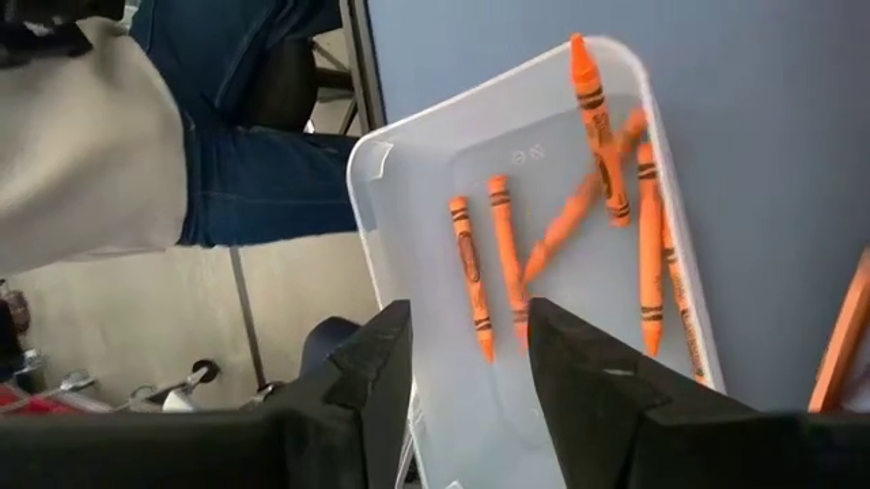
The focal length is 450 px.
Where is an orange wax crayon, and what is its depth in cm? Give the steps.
Location: (457, 203)
Edges: (456, 197), (489, 362)
Size in the image = √((489 − 456)² + (362 − 197)²) = 168 px
True size ≈ 9.2 cm
Distance from the camera = focal length × true size / size in the image = 450 × 9.2 / 168 = 24.6 cm
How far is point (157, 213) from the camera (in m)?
0.632
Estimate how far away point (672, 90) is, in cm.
17.9
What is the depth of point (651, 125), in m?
0.125
